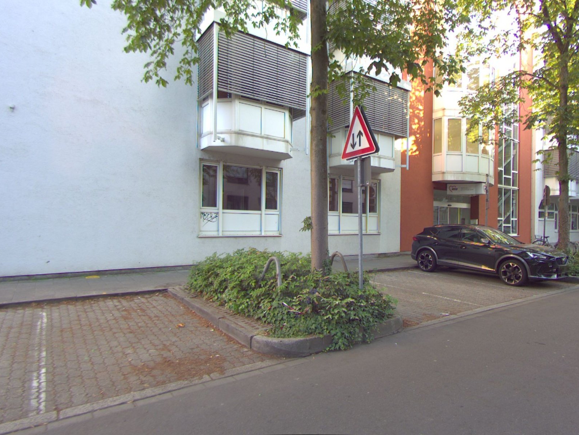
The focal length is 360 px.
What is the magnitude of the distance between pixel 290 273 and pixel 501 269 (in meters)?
6.94

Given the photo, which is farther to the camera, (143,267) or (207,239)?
(207,239)

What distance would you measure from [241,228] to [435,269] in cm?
636

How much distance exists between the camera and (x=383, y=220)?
14455 millimetres

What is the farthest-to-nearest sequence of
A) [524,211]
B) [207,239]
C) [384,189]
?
[524,211]
[384,189]
[207,239]

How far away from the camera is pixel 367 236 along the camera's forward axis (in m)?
14.0

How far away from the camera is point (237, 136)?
9601 mm

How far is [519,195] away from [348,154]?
21372 millimetres

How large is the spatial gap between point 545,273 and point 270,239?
303 inches

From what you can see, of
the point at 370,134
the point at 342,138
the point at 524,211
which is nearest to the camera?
the point at 370,134

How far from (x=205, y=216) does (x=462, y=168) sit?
12.1m

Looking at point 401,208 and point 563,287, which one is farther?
point 401,208

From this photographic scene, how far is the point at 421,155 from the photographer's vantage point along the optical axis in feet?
53.5

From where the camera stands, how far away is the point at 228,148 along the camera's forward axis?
10.4m

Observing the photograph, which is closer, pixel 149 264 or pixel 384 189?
pixel 149 264

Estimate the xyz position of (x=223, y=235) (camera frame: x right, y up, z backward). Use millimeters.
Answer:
(-1931, -509, -10669)

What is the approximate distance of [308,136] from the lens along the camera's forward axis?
526 centimetres

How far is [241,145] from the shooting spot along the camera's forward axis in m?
9.87

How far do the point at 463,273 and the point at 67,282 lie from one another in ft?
34.0

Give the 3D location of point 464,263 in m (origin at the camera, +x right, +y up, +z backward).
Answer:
(5.15, -1.30, -10.21)

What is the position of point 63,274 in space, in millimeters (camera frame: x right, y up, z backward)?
(-5191, -1265, -8528)

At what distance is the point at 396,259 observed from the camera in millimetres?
12951

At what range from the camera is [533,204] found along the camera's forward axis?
22412 mm
